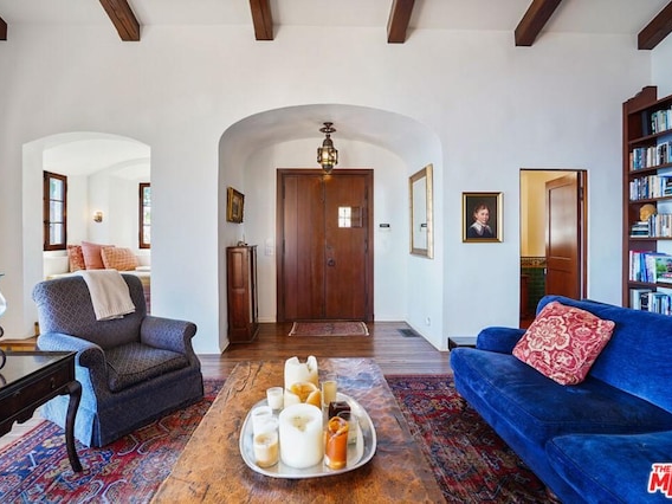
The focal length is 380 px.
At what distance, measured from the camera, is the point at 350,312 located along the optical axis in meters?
5.61

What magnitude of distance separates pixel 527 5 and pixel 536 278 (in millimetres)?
3596

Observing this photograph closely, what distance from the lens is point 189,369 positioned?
265 cm

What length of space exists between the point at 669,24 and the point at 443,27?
2.24 meters

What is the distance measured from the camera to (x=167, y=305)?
397cm

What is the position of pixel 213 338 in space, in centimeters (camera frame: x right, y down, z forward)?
(-130, 92, 400)

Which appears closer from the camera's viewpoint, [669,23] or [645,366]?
[645,366]

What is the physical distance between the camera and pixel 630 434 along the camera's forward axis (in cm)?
162

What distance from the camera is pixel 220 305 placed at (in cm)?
406

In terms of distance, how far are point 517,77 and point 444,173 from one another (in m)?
1.32

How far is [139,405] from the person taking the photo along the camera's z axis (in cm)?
233

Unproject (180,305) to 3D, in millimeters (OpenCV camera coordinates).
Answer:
(-1643, 567, 3979)

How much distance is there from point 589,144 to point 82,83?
17.9 ft

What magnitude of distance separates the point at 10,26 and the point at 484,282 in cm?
570

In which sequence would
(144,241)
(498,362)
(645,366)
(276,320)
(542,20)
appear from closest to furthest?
(645,366) → (498,362) → (542,20) → (276,320) → (144,241)

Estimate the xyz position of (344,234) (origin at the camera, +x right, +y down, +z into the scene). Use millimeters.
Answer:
(125, -252, 5583)

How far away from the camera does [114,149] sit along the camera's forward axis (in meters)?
5.74

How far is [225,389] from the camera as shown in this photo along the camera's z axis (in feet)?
6.28

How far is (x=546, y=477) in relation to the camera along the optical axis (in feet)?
5.56

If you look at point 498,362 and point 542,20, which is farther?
point 542,20

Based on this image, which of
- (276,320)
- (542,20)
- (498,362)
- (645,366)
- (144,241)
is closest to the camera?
(645,366)

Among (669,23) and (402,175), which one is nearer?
(669,23)

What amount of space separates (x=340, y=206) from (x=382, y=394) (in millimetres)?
3958
